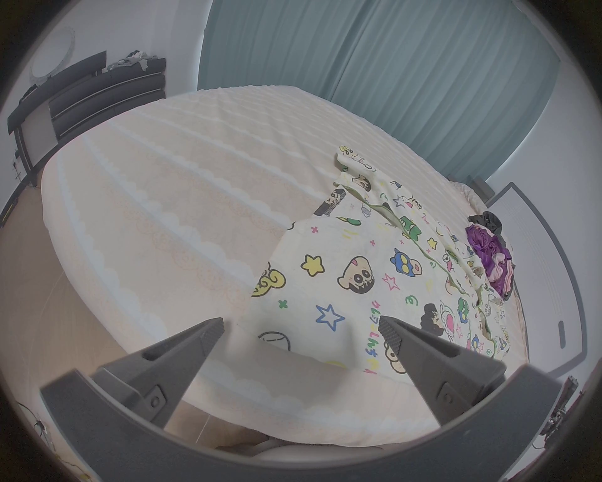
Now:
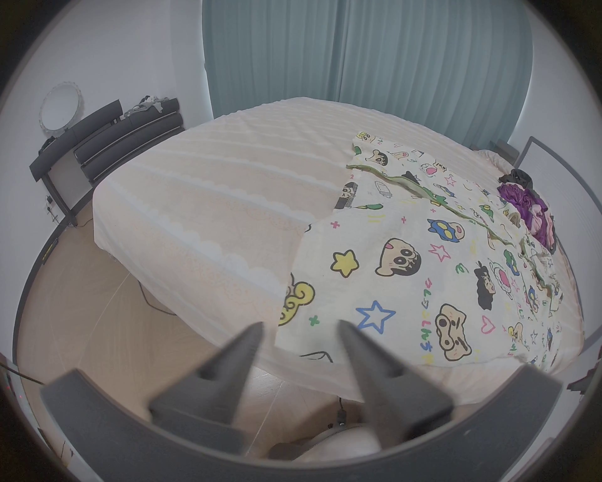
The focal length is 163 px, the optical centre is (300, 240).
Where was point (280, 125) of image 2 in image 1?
[256, 117]
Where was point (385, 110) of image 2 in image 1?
[374, 121]
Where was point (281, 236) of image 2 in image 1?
[208, 298]
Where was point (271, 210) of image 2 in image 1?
[204, 254]
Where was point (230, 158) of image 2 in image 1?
[180, 157]
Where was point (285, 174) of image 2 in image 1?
[235, 196]
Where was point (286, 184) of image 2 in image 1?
[232, 212]
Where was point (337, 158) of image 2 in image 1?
[305, 179]
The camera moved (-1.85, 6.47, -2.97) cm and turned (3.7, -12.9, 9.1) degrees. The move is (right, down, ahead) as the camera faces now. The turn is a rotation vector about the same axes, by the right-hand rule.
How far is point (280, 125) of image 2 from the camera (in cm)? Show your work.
Same point in image 1: (256, 117)
Lens distortion: too large to triangulate
Depth ≈ 40.3 cm
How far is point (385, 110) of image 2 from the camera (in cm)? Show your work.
Same point in image 1: (374, 121)
Lens distortion: too large to triangulate
Depth ≈ 107.6 cm
